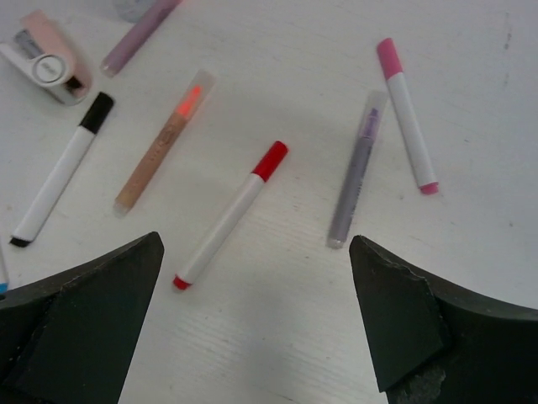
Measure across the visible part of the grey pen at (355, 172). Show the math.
True span ≈ 12.3 cm
Endpoints: (334, 247), (379, 92)
Apparent span = √((379 − 334)² + (247 − 92)²) = 161 px
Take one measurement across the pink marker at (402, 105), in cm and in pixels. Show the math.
True span ≈ 12.4 cm
Endpoints: (382, 40), (430, 194)
Apparent span = √((430 − 382)² + (194 − 40)²) = 161 px
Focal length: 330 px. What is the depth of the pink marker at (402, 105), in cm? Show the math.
Distance = focal length × true span / apparent span = 330 × 12.4 / 161 = 25.4 cm
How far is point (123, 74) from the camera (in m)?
0.249
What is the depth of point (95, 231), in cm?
23.0
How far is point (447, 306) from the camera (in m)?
0.073
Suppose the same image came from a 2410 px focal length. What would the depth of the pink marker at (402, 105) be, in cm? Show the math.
Distance = focal length × true span / apparent span = 2410 × 12.4 / 161 = 185.6 cm
